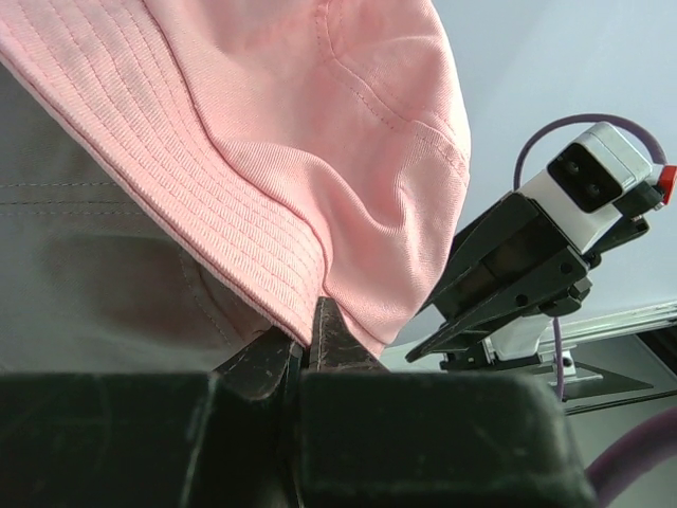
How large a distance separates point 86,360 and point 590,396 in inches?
40.36

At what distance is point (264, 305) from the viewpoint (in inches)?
4.36

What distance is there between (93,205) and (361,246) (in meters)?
0.10

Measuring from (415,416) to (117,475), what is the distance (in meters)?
0.02

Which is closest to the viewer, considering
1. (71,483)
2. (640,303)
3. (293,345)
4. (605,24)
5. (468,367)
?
(71,483)

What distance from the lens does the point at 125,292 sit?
0.15 metres

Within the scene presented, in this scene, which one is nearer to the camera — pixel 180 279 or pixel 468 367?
pixel 180 279

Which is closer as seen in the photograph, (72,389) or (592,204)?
(72,389)

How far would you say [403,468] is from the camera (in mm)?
29

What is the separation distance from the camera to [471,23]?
0.70 m

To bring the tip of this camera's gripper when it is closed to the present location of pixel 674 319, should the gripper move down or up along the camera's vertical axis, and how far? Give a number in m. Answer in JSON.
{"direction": "down", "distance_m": 0.128}

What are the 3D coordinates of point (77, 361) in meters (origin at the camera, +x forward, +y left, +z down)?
(0.152, 0.094, 0.038)

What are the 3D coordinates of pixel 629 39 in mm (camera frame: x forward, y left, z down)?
(719, -523, -381)

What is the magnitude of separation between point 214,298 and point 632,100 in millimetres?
916

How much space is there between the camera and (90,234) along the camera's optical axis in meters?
0.15

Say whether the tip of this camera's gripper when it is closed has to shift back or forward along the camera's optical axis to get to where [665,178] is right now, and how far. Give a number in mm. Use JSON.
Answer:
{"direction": "forward", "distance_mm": 94}

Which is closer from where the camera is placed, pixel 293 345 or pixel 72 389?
pixel 72 389

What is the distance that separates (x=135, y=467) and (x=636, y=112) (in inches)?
39.35

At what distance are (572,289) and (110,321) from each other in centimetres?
37.7

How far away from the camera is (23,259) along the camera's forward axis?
14.4 centimetres

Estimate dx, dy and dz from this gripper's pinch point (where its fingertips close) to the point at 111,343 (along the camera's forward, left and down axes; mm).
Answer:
(4, 76, 15)

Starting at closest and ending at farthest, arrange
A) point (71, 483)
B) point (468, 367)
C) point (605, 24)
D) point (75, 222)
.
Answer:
point (71, 483), point (75, 222), point (468, 367), point (605, 24)

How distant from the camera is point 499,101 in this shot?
29.96 inches

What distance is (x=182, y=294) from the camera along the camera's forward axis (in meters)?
0.16

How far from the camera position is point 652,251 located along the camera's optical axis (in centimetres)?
93.1

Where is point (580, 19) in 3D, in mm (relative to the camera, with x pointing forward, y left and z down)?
(701, -426, -407)

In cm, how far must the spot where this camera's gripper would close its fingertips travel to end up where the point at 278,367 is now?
6.7
